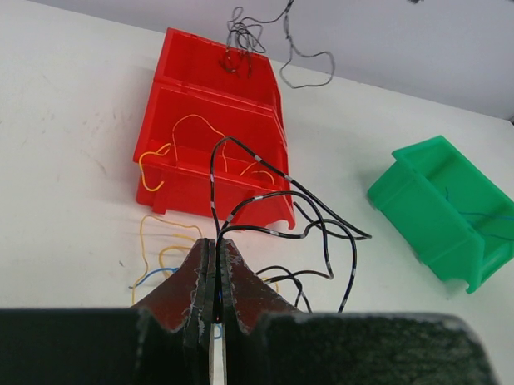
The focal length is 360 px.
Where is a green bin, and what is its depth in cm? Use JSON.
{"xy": [454, 215], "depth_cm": 40.2}
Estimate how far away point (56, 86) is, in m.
0.46
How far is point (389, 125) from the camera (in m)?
0.63
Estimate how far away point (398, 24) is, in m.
0.62
